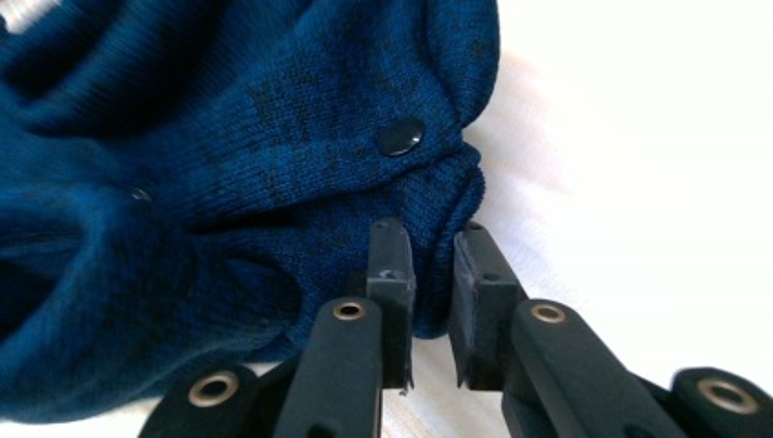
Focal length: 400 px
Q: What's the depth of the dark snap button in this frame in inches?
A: ~3.8 inches.
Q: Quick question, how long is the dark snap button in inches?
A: ~0.5 inches.
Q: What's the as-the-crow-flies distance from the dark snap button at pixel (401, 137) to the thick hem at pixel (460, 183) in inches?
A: ~0.7 inches.
